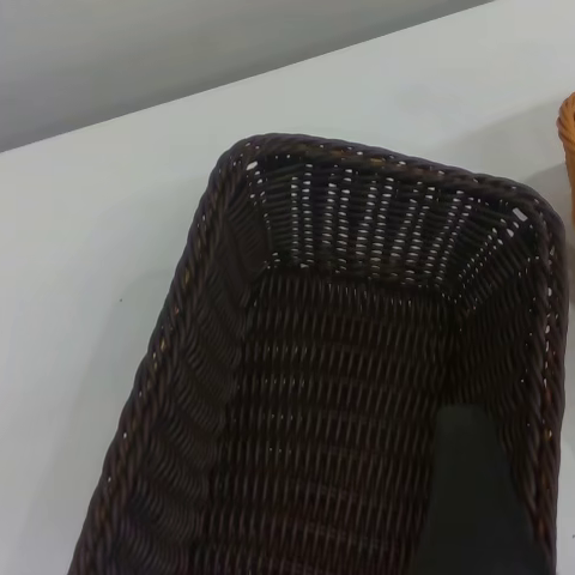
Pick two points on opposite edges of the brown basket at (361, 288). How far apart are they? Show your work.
Real span ≈ 21.0 cm
Opposite edges: (147, 353), (563, 368)
Span in pixels = √((563 - 147)² + (368 - 353)²) = 416 px
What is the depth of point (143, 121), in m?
0.585
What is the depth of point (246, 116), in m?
0.592
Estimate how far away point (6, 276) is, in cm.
50.8
